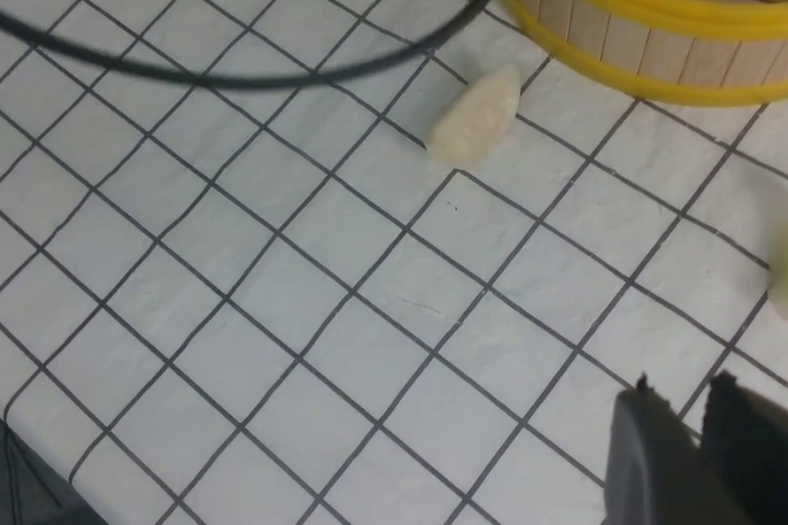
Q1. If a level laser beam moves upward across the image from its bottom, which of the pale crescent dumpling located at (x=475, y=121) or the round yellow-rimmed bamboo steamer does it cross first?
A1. the pale crescent dumpling

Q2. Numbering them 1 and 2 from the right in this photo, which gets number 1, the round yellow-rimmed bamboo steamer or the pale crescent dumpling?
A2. the round yellow-rimmed bamboo steamer

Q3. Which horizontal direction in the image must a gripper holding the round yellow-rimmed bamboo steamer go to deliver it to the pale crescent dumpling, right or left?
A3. left

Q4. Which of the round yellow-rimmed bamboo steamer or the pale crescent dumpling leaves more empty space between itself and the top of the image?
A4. the pale crescent dumpling

